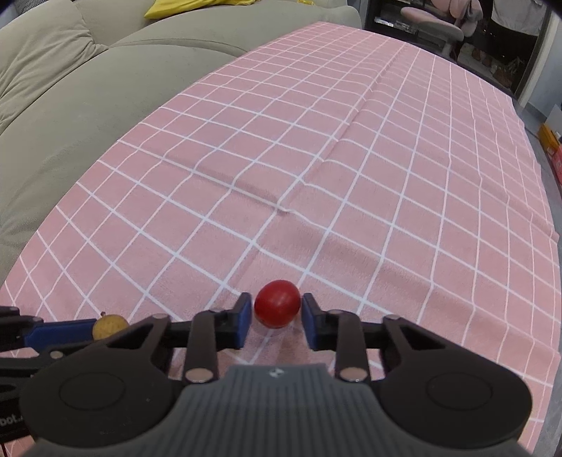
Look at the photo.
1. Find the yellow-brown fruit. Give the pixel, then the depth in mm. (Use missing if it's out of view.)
column 109, row 324, 122 mm
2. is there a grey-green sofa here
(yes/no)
Yes.
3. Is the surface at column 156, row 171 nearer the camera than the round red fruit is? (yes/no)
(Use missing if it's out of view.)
No.
